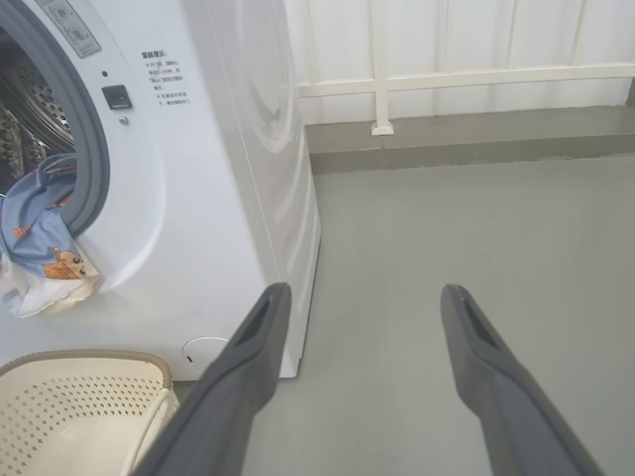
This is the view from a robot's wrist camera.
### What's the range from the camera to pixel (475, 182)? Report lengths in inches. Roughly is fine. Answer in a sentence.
Pixel (475, 182) appears at a camera distance of 39 in.

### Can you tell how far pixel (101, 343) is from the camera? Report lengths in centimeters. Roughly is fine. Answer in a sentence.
The distance between the lens and pixel (101, 343) is 57 cm.

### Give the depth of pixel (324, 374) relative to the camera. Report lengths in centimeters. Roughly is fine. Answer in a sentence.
Pixel (324, 374) has a depth from the camera of 61 cm.

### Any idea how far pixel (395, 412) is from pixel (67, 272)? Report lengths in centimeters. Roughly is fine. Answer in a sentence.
The vector from pixel (395, 412) to pixel (67, 272) has a length of 45 cm.

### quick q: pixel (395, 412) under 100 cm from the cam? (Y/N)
Y

